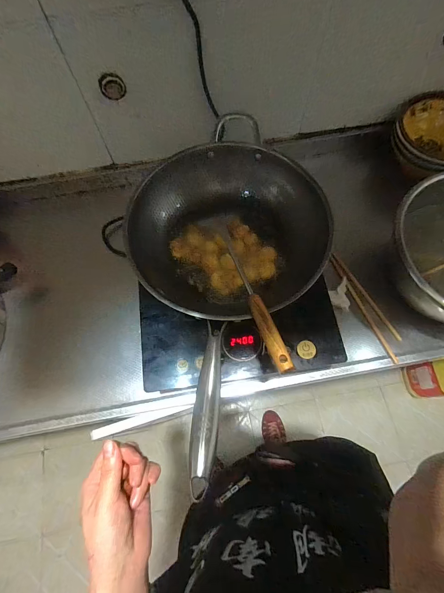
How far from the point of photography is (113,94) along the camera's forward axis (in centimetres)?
53.5

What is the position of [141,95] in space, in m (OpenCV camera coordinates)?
(-0.163, -0.405, 0.593)

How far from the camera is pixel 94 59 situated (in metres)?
0.515

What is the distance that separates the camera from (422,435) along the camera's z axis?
1135 millimetres

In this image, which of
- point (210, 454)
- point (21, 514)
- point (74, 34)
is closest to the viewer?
point (210, 454)

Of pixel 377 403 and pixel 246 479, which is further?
pixel 377 403

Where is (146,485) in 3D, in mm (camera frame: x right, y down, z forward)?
(-74, 185, 284)

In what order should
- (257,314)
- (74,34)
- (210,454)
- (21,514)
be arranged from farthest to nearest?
1. (21,514)
2. (74,34)
3. (257,314)
4. (210,454)

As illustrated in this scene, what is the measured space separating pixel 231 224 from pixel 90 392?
1.384 feet

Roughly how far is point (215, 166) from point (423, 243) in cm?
48.7

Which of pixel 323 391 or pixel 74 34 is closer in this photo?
pixel 74 34

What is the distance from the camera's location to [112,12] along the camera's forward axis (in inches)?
19.05

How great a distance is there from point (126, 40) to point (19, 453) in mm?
1366

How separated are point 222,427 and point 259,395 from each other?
8.21 inches

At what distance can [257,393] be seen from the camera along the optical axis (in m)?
1.293

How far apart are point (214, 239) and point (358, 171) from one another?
0.475 m

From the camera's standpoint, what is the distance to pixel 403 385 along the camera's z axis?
1.260 meters

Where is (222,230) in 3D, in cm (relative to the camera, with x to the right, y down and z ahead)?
(0.1, -11.9, 53.3)

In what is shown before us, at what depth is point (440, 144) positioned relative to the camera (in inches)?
26.11

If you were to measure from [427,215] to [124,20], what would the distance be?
0.684 m

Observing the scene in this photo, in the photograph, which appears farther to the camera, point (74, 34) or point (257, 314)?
point (74, 34)

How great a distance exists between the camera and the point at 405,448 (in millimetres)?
1129

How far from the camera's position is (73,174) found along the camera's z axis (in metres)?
0.684
